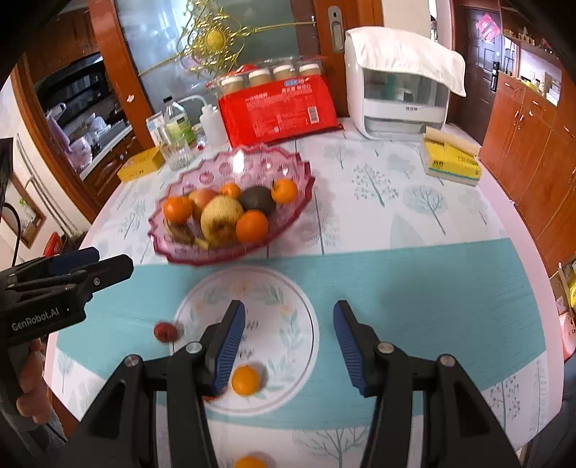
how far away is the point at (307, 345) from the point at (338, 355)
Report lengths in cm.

3.9

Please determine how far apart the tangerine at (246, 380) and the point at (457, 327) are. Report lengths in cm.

26.6

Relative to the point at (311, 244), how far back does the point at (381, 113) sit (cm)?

8.0

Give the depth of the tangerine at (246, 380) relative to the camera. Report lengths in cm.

19.9

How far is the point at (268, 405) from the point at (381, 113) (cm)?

57.2

